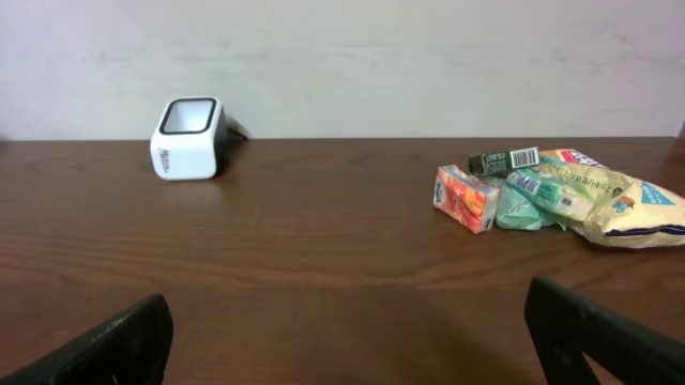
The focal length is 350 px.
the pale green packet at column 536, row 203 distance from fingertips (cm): 34
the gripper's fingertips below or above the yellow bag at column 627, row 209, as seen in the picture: below
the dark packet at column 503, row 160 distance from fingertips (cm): 36
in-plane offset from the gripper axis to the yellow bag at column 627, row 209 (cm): 26 right and 7 down
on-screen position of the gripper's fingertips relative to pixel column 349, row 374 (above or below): above
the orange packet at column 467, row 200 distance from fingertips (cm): 31
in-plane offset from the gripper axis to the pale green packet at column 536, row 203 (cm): 21 right and 9 down
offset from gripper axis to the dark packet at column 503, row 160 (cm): 18 right and 6 down
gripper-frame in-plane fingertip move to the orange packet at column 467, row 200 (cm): 13 right and 9 down
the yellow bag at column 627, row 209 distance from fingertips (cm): 33
